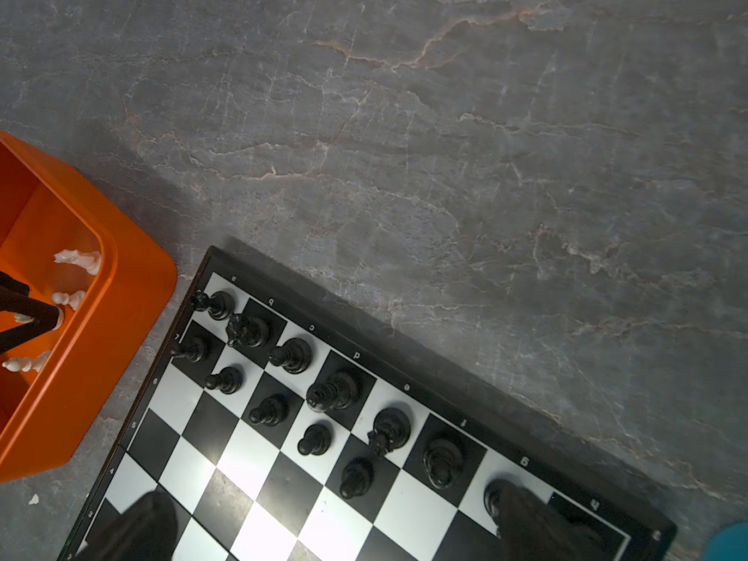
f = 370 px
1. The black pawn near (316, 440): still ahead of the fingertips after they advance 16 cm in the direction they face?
No
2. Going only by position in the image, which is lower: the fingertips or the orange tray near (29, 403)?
The fingertips
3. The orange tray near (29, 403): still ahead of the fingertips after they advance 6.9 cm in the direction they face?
Yes
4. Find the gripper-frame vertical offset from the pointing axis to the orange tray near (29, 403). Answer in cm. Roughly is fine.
Down by 7 cm
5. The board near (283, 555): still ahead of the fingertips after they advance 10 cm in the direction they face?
No
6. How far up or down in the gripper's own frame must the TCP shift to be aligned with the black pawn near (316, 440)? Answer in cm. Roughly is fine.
Down by 7 cm
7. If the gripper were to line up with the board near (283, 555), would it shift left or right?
Left
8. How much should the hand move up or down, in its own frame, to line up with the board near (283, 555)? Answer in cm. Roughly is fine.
Down by 13 cm
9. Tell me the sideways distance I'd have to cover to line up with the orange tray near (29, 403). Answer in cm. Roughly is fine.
Left by 19 cm
